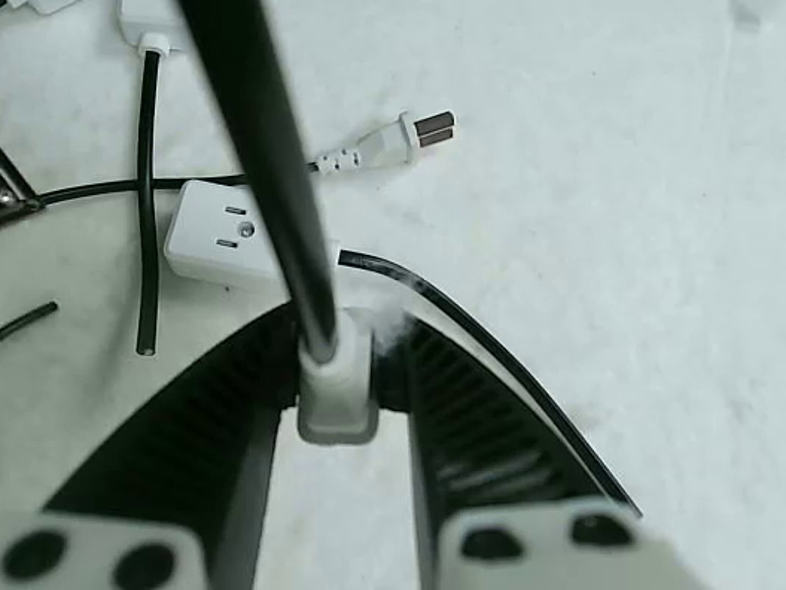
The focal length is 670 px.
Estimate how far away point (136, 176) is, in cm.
24.2
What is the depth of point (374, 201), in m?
0.247
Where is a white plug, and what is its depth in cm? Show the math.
Location: (337, 397)
Edge pixels: (299, 376), (371, 376)
Apparent span = 371 - 299 = 72 px
Physical span ≈ 1.2 cm
Depth = focal length · physical span / apparent span = 670 · 1.2 / 72 = 11.2 cm
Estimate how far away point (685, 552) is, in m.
0.210
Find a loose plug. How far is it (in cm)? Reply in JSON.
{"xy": [401, 140], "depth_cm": 24.1}
